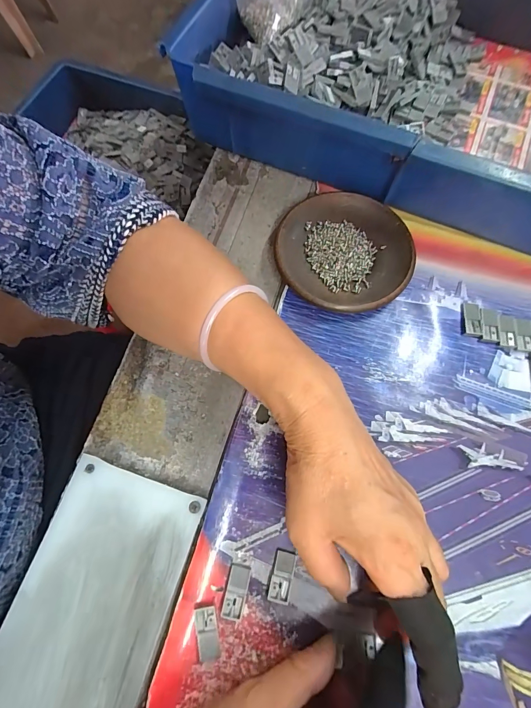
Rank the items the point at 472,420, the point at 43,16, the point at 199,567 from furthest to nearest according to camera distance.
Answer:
1. the point at 43,16
2. the point at 472,420
3. the point at 199,567

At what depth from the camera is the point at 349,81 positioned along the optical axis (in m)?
0.31

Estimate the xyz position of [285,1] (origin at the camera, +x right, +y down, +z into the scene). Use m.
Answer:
(0.019, -0.338, 0.323)

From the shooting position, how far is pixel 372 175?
0.28 meters

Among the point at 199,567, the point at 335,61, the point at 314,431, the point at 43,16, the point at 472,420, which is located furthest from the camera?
the point at 43,16

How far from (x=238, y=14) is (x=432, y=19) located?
0.20 meters

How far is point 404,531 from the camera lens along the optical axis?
0.17 meters

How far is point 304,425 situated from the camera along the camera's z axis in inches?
7.39

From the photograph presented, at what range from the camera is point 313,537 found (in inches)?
7.18

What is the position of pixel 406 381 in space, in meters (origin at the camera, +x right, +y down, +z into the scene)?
(0.109, 0.022, 0.261)

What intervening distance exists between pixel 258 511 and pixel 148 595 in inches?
3.29

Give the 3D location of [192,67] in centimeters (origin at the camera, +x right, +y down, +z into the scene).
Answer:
(-5.7, -22.4, 26.3)

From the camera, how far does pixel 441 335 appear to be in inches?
10.79

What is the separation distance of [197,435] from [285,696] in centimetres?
15.2

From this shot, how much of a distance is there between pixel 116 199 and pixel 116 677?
0.962 feet

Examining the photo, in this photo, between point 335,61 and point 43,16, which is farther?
point 43,16

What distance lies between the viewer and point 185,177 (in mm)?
464

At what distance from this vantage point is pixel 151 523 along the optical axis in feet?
0.74

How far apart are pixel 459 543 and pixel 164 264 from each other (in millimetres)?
274

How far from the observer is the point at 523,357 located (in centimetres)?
26.8

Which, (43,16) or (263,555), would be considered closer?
(263,555)

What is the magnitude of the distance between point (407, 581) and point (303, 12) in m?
0.48

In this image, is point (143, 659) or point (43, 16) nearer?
point (143, 659)
